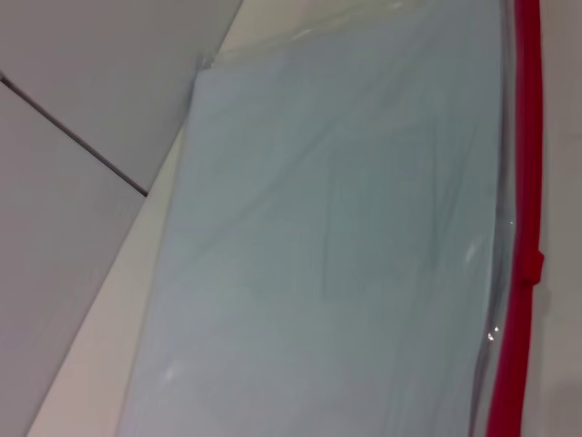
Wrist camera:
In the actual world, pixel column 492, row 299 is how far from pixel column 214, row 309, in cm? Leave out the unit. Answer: 15.2
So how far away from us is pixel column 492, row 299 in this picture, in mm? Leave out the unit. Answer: 244
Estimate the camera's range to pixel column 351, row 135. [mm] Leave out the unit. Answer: 332
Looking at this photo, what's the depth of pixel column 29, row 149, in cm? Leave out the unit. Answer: 32.5
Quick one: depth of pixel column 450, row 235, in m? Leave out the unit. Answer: 0.268
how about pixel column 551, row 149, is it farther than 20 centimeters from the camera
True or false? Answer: true
